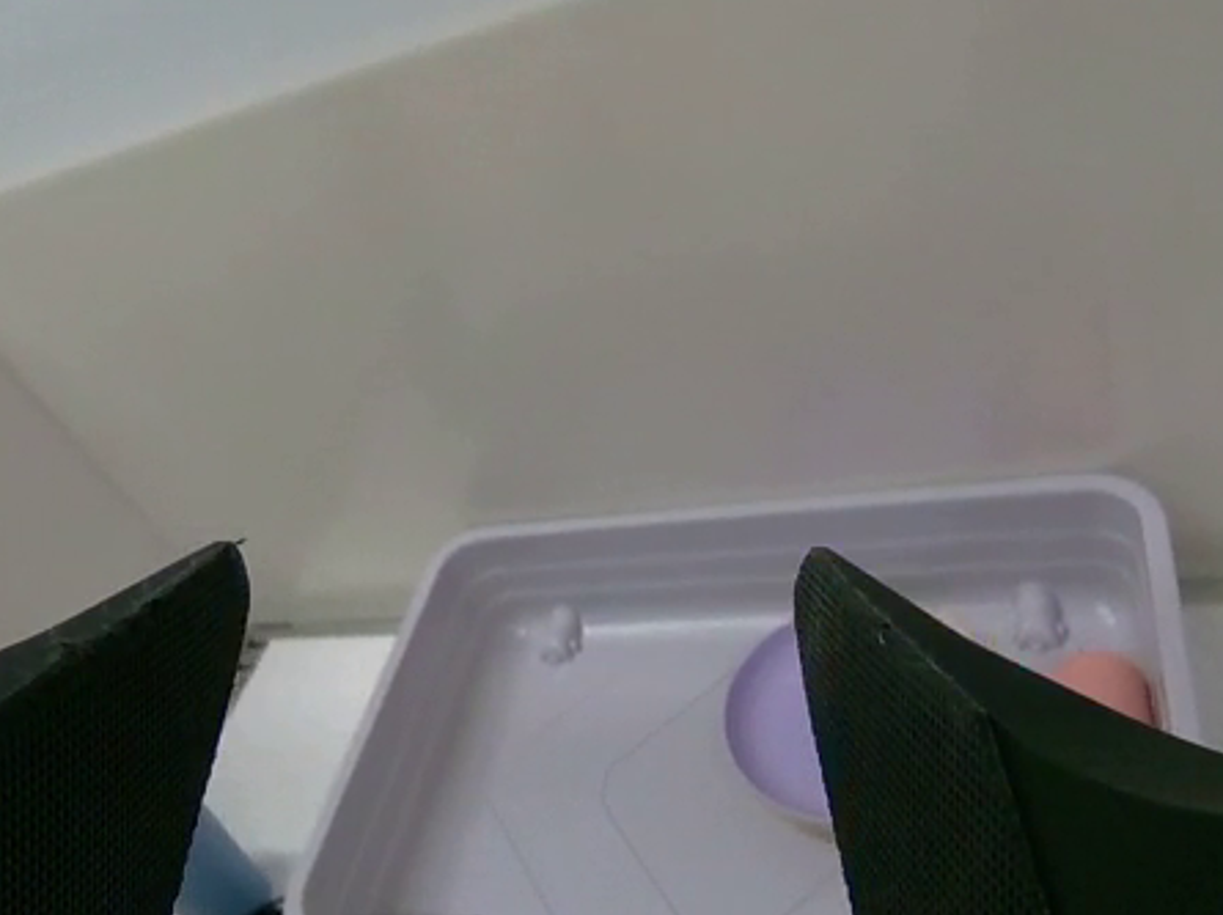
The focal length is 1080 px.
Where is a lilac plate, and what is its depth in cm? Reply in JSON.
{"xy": [770, 735], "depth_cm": 82.7}
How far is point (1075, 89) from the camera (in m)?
0.589
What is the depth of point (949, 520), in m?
0.820
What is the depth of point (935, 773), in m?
0.092
